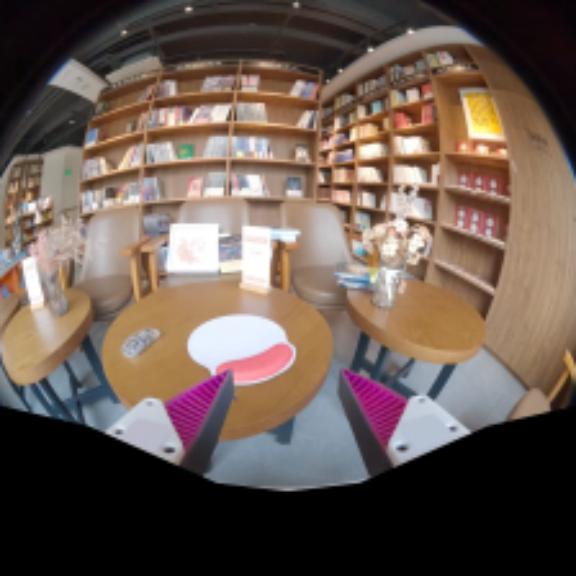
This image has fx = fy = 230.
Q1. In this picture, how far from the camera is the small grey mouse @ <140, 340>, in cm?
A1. 43.7 centimeters, roughly.

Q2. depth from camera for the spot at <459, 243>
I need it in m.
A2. Estimated at 1.765 meters.

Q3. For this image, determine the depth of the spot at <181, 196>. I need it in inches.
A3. About 82.0 inches from the camera.

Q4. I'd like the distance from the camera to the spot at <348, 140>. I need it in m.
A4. The spot at <348, 140> sits about 3.074 meters away.

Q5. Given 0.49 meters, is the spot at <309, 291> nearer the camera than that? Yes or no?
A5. No.

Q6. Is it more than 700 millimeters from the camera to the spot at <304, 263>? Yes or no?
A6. Yes.

